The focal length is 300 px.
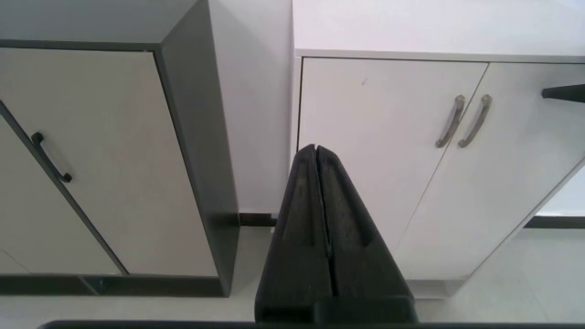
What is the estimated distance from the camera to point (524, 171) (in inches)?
18.18

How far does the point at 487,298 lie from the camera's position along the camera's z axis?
839 mm

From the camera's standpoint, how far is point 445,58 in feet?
1.112

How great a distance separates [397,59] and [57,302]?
98.9cm

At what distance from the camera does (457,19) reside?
447 mm

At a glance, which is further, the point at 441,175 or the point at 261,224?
the point at 261,224

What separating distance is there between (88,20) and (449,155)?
52.5 centimetres

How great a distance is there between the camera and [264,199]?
0.900 metres

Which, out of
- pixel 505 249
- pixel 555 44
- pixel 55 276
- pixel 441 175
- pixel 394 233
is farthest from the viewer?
pixel 505 249

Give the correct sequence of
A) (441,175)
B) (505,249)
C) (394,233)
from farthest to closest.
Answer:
(505,249)
(394,233)
(441,175)

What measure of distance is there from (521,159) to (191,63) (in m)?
0.508

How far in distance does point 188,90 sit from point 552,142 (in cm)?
52.2

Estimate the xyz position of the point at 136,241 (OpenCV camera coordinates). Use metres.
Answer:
(-0.309, 0.149, 0.618)

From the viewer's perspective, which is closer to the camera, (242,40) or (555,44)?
(555,44)

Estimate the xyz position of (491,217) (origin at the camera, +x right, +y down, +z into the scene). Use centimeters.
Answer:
(37.0, 9.0, 54.7)

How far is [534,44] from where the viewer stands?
36.7cm

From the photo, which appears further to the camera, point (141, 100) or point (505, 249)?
point (505, 249)

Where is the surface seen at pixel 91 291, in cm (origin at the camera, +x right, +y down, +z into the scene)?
(-52.1, 32.5, 80.4)

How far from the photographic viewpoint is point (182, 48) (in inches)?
15.97

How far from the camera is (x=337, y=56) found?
1.098 ft

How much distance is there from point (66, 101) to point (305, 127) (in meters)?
0.307

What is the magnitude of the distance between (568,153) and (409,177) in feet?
0.733

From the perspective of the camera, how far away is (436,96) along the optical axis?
0.373 metres
